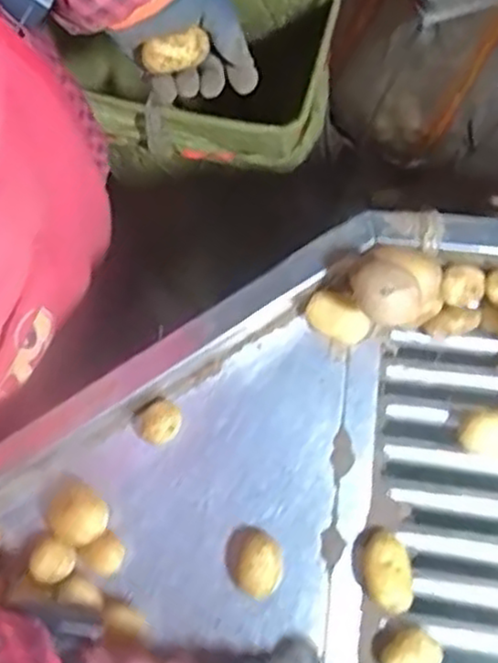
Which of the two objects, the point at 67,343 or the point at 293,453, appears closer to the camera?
the point at 293,453

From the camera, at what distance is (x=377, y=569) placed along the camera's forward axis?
0.52 meters

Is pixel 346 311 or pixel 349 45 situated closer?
pixel 346 311

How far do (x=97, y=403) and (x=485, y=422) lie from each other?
0.29 meters

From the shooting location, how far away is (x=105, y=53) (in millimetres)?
948

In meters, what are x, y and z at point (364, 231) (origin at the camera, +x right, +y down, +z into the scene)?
(0.088, -0.077, 0.557)

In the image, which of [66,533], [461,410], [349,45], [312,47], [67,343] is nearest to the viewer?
[66,533]

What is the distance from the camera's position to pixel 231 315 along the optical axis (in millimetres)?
544

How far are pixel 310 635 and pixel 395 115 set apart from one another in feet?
3.18

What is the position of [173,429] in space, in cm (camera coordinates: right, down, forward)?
(-5.8, 7.5, 55.6)

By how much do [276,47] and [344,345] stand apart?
508 millimetres

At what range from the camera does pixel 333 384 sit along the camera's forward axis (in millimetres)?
582

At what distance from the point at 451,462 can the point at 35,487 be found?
0.33 meters

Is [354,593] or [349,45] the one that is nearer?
[354,593]

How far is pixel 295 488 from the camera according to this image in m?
0.57

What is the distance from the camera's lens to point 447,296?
22.59 inches

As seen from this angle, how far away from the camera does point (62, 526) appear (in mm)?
531

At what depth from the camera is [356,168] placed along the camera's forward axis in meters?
1.48

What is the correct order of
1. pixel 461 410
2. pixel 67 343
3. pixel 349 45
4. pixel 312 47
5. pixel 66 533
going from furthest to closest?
1. pixel 67 343
2. pixel 349 45
3. pixel 312 47
4. pixel 461 410
5. pixel 66 533

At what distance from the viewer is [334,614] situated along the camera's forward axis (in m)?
0.55

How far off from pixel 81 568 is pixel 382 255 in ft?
1.08

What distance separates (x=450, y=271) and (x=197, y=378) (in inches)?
8.51

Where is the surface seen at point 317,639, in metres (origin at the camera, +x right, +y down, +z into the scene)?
(0.048, 0.221, 0.541)
